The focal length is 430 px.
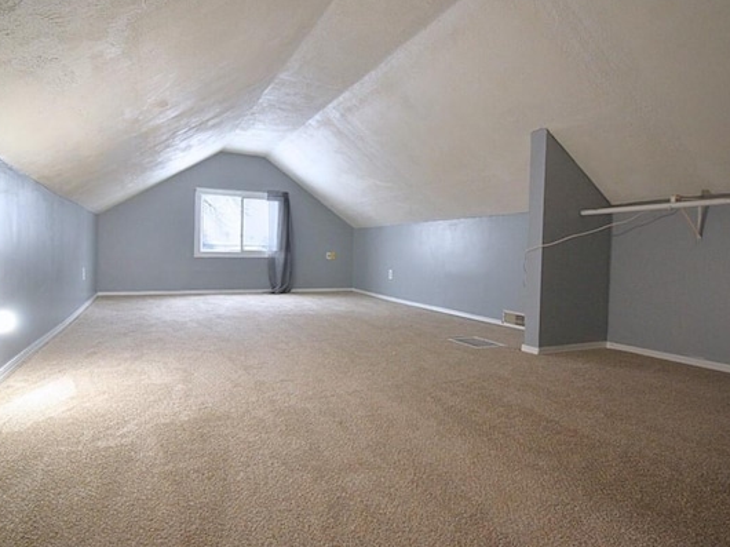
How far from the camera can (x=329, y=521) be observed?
1175 millimetres

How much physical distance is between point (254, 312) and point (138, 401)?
3.06 m

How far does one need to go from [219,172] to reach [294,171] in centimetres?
120

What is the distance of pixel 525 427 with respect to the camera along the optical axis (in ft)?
6.12

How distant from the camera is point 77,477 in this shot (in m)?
1.35

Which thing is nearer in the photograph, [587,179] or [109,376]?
[109,376]

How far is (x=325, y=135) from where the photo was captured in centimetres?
514

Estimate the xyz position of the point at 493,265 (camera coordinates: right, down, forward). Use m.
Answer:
(1.39, -0.10, 4.69)

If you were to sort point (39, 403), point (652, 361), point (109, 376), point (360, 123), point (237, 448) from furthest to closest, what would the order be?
point (360, 123) → point (652, 361) → point (109, 376) → point (39, 403) → point (237, 448)

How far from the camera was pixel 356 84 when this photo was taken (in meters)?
3.78

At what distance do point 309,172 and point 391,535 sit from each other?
5.99m

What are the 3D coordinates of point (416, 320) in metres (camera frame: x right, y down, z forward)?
(0.57, 0.51, 4.78)

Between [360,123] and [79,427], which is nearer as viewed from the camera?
[79,427]

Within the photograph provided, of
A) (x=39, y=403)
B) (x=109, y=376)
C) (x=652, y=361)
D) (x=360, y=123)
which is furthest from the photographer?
(x=360, y=123)

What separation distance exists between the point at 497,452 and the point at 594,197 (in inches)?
105

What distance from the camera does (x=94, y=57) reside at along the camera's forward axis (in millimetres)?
1542

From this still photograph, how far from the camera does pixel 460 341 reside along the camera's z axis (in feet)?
12.1

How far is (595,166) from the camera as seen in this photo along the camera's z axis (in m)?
3.30

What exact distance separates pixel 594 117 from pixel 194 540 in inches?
125

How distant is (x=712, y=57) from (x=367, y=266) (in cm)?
563

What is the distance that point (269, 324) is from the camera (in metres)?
4.28

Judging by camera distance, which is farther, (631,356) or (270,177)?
(270,177)

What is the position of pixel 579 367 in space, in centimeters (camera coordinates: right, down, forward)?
(144, 63, 293)
